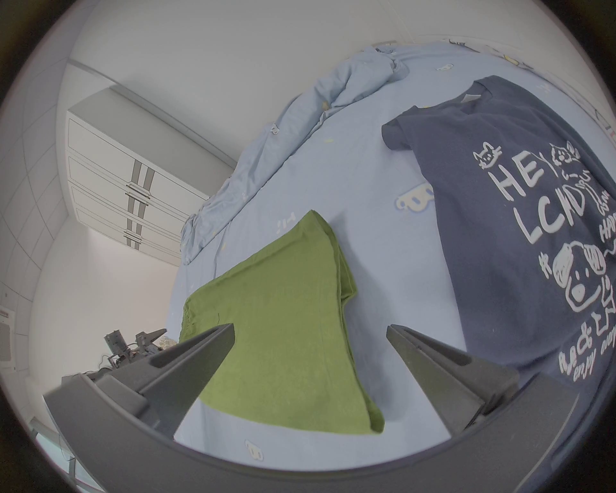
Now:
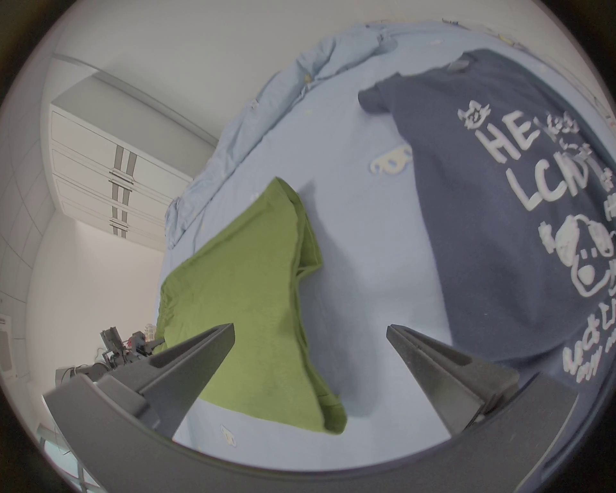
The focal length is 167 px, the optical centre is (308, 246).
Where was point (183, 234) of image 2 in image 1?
[200, 251]
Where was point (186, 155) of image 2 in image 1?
[202, 174]
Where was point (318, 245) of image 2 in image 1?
[352, 274]
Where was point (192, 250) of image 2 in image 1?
[213, 269]
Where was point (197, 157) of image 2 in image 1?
[213, 175]
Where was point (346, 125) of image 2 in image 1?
[369, 159]
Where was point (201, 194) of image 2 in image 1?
[221, 214]
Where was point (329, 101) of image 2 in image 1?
[349, 132]
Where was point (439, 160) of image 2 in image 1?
[457, 202]
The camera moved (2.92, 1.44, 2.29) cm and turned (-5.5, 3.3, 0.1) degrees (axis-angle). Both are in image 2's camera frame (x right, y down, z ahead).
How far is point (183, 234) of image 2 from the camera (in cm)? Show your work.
In image 1: (200, 251)
Lens distortion: too large to triangulate
Estimated depth ≈ 68.1 cm
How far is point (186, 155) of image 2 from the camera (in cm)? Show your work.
In image 1: (202, 174)
Lens distortion: too large to triangulate
Estimated depth ≈ 100.2 cm
